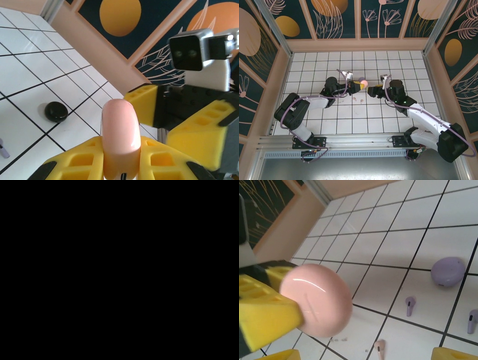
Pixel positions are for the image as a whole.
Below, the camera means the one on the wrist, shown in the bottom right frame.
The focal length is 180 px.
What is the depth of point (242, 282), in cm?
12.6
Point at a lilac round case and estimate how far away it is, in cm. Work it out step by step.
Position in the image: (448, 271)
Edge pixels: (448, 257), (448, 287)
Span in pixels = 287 - 257 = 30 px
Real span ≈ 4.9 cm
Distance from the camera = focal length × real span / span in pixels = 180 × 4.9 / 30 = 29.4 cm
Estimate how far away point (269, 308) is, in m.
0.10
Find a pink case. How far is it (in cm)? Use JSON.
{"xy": [316, 300], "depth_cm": 10.1}
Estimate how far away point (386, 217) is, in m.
0.47
